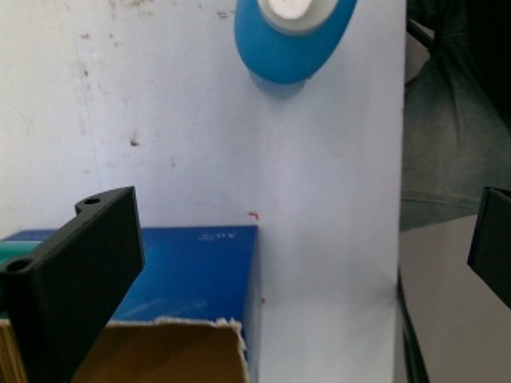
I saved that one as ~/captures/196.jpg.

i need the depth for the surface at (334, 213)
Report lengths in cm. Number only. 35.0
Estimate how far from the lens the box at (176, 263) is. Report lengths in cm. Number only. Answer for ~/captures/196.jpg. 27.2
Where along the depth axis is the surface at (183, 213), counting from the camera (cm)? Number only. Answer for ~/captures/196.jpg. 35.9
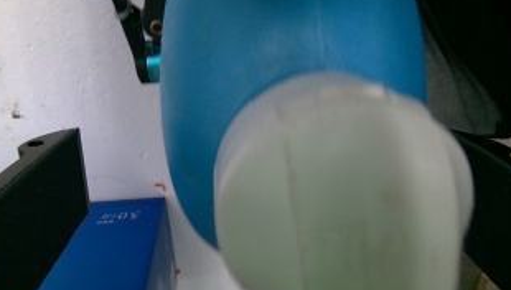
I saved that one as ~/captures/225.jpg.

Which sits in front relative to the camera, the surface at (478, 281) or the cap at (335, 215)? cap at (335, 215)
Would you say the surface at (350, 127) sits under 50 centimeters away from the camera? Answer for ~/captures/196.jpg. yep
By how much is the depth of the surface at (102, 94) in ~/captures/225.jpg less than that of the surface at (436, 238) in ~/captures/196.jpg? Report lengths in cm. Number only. 74.1
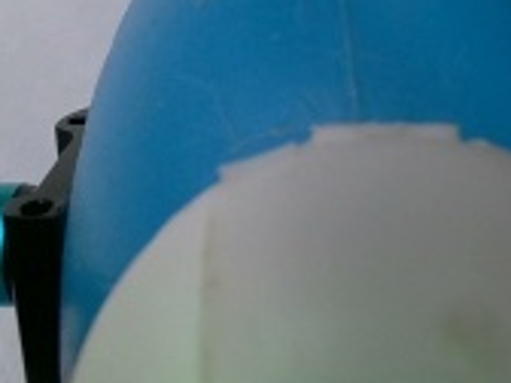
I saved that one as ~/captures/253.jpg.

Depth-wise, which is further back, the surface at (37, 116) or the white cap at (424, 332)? surface at (37, 116)
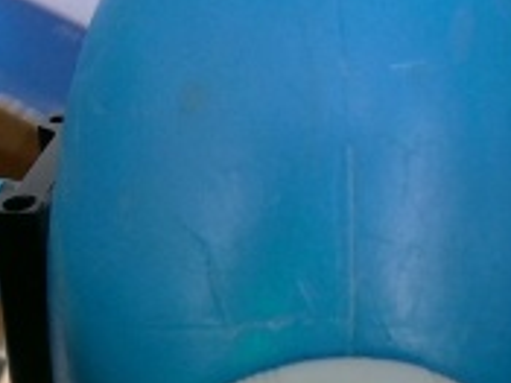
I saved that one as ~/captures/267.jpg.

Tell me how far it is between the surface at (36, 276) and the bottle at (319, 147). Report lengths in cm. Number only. 4.3
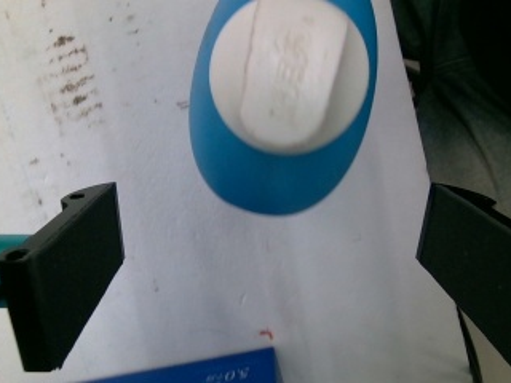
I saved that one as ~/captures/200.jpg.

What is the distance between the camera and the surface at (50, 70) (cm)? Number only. 25.9
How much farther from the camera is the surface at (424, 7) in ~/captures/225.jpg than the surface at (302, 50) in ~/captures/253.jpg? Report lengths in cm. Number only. 30.4
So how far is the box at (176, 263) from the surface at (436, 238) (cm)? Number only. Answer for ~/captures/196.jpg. 97.9
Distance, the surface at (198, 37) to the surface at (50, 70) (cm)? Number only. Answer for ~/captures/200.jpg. 11.8
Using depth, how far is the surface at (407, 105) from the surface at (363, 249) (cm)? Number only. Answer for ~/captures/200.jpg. 11.5
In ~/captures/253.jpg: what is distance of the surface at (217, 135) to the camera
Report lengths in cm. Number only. 8.0
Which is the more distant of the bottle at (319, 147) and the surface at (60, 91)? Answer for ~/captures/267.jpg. surface at (60, 91)
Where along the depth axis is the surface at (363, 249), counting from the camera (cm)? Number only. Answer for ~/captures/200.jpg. 27.6
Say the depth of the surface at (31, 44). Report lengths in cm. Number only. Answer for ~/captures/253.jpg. 22.6
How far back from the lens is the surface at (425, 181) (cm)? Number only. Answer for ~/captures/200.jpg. 27.2
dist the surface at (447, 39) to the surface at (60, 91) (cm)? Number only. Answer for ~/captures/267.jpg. 20.9
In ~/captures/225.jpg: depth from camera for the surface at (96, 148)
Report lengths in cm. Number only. 30.3
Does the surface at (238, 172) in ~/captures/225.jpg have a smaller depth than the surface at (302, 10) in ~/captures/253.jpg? yep
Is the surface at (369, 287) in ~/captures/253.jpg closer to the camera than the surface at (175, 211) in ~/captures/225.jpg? yep
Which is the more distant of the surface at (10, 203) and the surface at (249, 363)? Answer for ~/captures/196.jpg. surface at (10, 203)
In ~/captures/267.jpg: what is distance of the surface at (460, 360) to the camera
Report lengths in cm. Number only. 6.5
